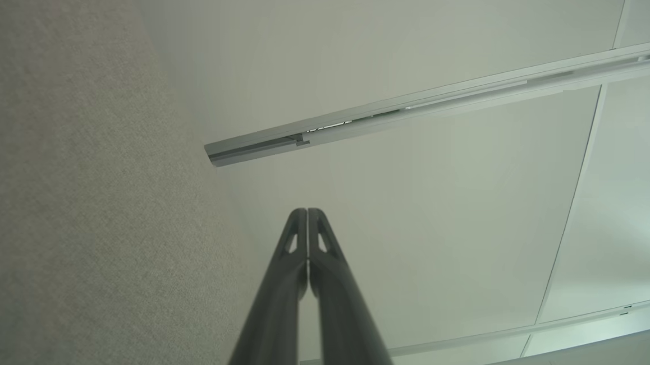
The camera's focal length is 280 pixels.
Q: Is the surface at (470,261) farther from the camera than the surface at (618,100)?
A: yes
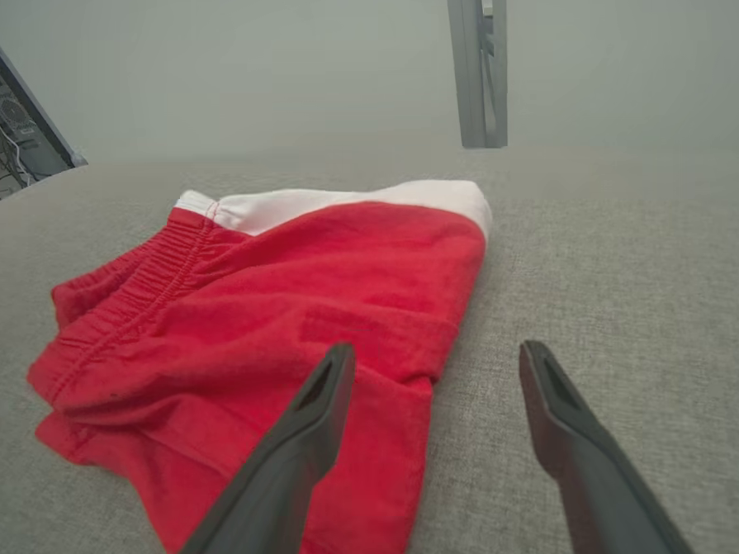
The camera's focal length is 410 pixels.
Q: Is the surface at (731,529) farther from the camera than the surface at (111,125)?
A: no
